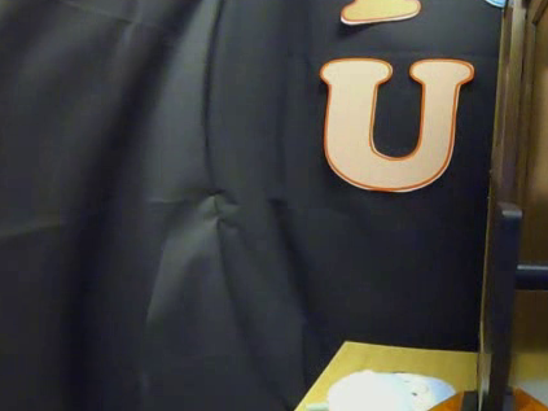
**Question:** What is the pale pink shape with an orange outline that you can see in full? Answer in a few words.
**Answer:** a letter U cutout

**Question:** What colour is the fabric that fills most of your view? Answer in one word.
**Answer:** Black

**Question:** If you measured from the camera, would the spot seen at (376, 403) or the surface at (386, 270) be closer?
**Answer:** The spot seen at (376, 403)

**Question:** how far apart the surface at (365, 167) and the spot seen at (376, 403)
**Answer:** Approx. 557 mm

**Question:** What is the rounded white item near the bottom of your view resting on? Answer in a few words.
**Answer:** a yellowish tabletop

